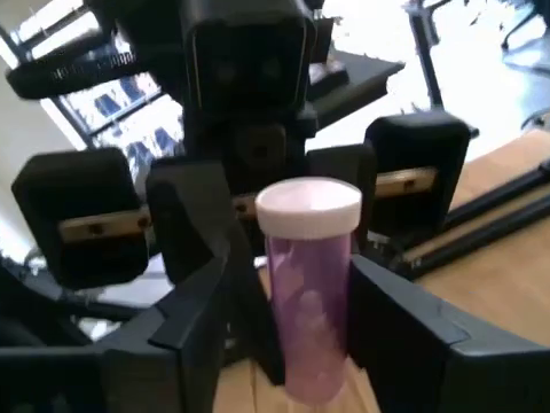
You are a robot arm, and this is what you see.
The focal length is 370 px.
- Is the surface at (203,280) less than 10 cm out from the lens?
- Yes
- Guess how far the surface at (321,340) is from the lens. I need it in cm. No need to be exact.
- About 10 cm
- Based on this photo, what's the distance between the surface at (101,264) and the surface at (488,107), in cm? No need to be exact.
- About 272 cm
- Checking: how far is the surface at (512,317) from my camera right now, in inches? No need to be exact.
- About 17 in
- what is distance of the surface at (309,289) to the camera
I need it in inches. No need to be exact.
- About 4 in
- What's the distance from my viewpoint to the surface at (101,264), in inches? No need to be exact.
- About 6 in
